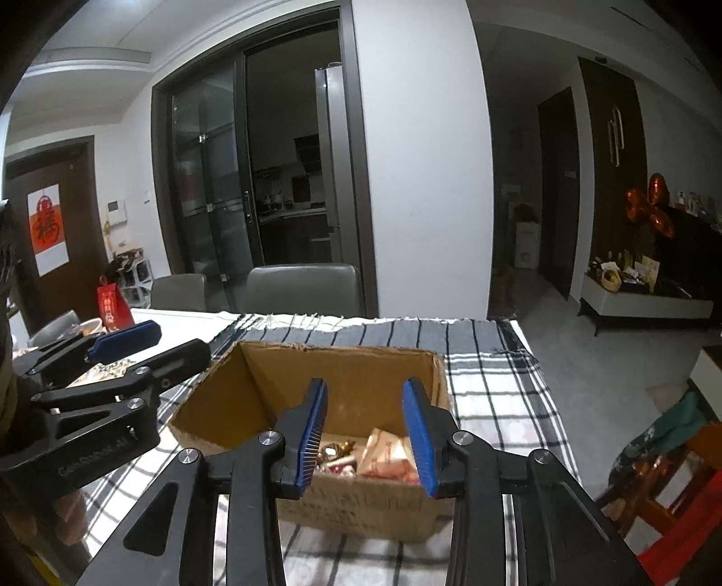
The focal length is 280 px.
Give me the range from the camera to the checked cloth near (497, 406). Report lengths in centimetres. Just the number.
36.7
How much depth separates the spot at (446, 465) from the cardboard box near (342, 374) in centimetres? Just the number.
22.8
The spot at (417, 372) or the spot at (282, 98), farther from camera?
spot at (282, 98)
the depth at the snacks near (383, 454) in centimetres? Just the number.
28.2
